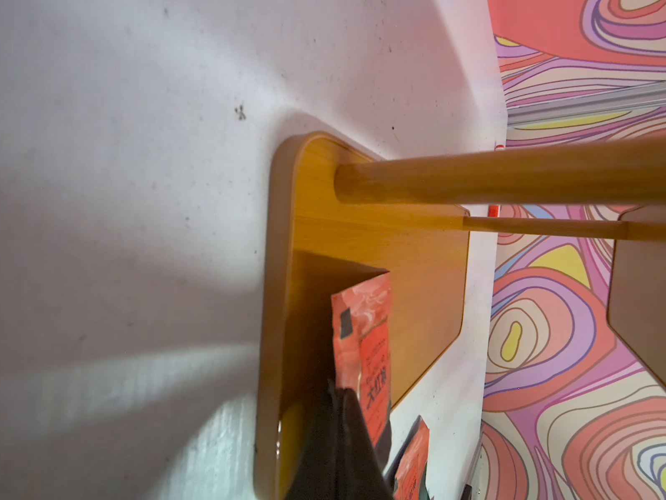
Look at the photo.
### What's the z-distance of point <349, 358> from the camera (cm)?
10.8 centimetres.

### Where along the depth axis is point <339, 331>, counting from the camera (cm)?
10.5 centimetres.

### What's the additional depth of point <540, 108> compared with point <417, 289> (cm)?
45.6 centimetres.

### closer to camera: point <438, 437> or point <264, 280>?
Point <264, 280>.

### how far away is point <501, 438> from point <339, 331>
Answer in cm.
80.7 centimetres.

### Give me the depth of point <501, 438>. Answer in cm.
67.7 centimetres.

